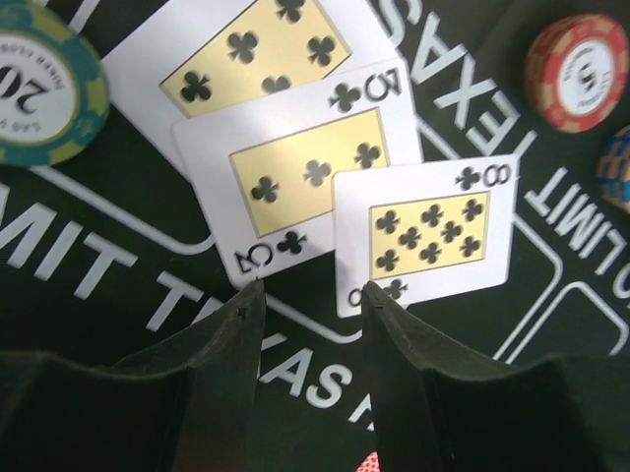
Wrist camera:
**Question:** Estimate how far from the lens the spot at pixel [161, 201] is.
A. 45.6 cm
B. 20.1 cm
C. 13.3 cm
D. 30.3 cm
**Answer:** C. 13.3 cm

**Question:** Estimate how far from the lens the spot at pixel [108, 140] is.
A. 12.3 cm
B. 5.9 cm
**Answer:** A. 12.3 cm

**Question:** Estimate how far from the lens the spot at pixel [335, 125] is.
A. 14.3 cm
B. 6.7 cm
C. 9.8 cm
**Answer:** A. 14.3 cm

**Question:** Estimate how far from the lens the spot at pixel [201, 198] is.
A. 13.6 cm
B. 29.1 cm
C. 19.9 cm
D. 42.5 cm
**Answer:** A. 13.6 cm

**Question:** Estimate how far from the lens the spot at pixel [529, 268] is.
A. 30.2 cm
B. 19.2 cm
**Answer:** B. 19.2 cm

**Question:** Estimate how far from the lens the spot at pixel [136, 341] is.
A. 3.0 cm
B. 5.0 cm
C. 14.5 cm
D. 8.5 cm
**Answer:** C. 14.5 cm

